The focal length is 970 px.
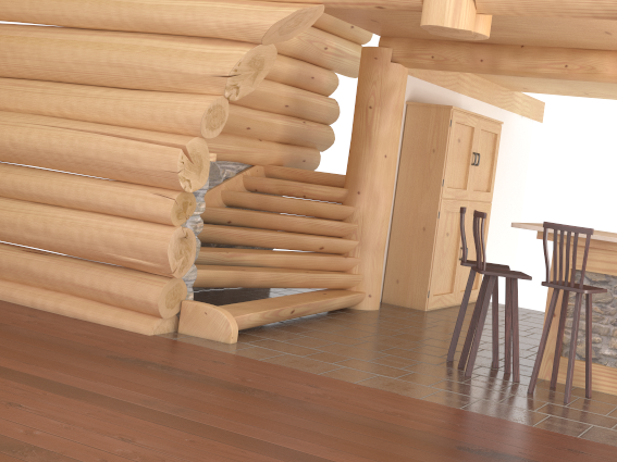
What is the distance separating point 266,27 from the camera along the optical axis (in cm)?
742

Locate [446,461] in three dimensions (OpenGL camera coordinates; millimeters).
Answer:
(764, -1266, -5370)

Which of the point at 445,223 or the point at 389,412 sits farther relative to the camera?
the point at 445,223

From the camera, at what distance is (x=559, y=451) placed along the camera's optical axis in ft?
19.1

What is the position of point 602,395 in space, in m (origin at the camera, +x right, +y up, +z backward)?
(2.34, -1.31, -7.64)

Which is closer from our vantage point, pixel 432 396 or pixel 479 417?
pixel 479 417

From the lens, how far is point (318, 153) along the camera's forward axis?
478 inches

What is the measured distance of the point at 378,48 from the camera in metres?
10.5

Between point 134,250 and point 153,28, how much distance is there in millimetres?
1850

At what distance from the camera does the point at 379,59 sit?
10.5 meters

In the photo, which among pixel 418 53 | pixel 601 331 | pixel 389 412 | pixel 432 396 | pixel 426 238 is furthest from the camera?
pixel 426 238

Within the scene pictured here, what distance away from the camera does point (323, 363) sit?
7.59 metres

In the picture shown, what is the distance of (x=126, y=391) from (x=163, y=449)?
111 cm

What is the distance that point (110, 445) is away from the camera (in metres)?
5.00

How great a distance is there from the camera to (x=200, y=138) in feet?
26.1

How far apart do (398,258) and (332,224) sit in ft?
3.95

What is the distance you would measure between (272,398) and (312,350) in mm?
1760

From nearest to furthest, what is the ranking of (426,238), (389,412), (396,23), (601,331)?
(389,412) → (601,331) → (396,23) → (426,238)

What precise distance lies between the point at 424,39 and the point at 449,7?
3859 mm

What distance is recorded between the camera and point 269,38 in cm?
754

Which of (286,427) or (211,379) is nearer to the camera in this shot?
(286,427)

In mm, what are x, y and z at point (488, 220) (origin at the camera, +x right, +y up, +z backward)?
(2367, 142, -12615)

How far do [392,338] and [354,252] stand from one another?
1.77 m
